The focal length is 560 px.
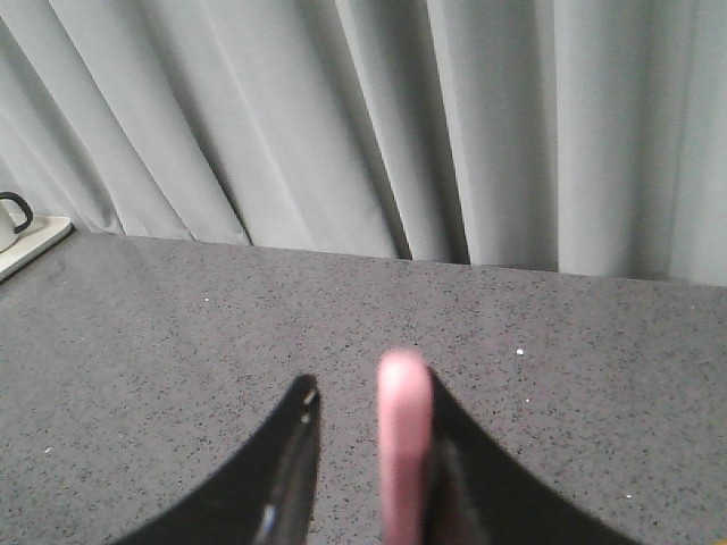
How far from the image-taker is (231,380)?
491 mm

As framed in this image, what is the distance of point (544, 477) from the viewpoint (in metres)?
0.346

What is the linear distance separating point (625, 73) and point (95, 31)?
0.479 meters

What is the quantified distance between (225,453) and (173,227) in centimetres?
38.2

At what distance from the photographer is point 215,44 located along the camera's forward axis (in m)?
0.519

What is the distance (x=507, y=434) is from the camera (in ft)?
1.237

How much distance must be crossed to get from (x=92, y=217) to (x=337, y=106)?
18.77 inches

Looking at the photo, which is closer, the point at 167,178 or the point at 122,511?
the point at 122,511

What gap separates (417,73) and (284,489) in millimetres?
452

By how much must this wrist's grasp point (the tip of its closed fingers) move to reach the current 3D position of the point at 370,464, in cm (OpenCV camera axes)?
(0.5, 10.9, 26.9)

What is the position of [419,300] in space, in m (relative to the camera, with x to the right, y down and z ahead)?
(0.055, 0.038, 0.517)

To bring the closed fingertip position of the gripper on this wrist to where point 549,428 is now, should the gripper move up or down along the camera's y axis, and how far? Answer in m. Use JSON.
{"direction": "down", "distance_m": 0.080}

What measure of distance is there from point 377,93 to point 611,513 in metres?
0.347

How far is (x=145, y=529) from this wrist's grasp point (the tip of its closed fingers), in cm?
5.9

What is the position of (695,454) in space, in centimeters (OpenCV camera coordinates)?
(19.9, 11.6, 33.4)

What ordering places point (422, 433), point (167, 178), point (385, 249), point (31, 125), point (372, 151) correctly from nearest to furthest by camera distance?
point (422, 433) < point (372, 151) < point (385, 249) < point (167, 178) < point (31, 125)

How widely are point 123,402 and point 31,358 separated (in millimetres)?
171

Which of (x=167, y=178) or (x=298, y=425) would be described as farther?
(x=167, y=178)

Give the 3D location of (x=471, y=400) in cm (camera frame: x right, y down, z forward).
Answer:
(8.2, 10.3, 40.8)

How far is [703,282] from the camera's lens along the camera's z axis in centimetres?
46.1

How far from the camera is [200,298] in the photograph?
615mm

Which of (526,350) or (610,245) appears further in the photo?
(610,245)

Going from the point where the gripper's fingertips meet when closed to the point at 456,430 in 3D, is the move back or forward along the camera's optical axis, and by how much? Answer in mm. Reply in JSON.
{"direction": "back", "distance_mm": 30}

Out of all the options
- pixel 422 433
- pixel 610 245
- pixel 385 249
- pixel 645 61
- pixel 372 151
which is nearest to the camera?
pixel 422 433

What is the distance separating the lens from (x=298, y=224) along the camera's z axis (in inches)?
24.34

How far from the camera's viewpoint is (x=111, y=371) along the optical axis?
0.545 metres

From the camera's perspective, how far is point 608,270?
0.487 metres
